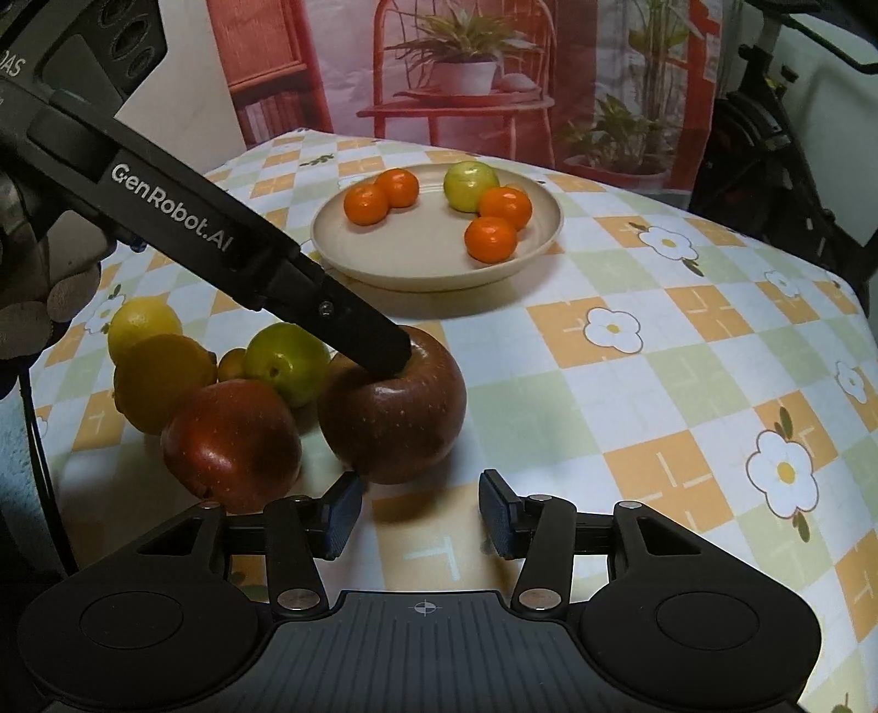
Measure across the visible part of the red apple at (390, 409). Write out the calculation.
Real size ≈ 5.4 cm
Endpoints: (324, 436), (463, 381)
Size in pixels = √((463 − 324)² + (436 − 381)²) = 149 px
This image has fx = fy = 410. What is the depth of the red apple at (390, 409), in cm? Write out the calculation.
Distance = focal length × real size / size in pixels = 410 × 5.4 / 149 = 14.9 cm
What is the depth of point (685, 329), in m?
0.23
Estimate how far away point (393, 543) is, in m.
0.17
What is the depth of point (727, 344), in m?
0.22
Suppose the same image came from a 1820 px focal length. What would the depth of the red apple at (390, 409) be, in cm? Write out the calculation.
Distance = focal length × real size / size in pixels = 1820 × 5.4 / 149 = 66.0 cm
